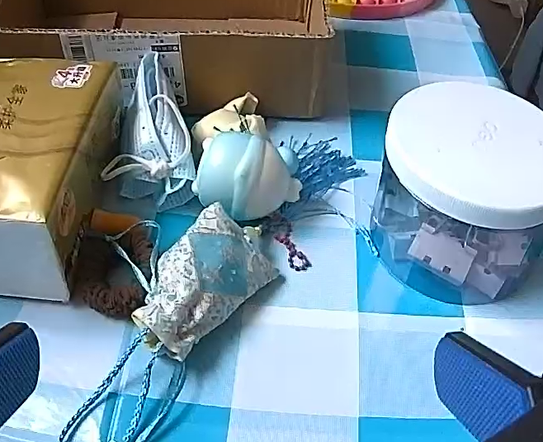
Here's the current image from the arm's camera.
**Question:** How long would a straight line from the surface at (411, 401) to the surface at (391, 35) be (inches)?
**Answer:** distance from the surface at (411, 401) to the surface at (391, 35) is roughly 12.6 in

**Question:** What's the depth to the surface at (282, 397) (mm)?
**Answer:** The surface at (282, 397) lies at roughly 259 mm from the camera.

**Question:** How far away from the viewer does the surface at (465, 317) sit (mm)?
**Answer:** The surface at (465, 317) lies at roughly 292 mm from the camera.

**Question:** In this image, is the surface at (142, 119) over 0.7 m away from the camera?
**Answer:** Nope

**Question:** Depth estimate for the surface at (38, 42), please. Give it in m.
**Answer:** Along the camera's viewing axis, the surface at (38, 42) is 0.341 m out.

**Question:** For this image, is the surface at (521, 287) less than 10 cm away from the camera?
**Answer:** Nope

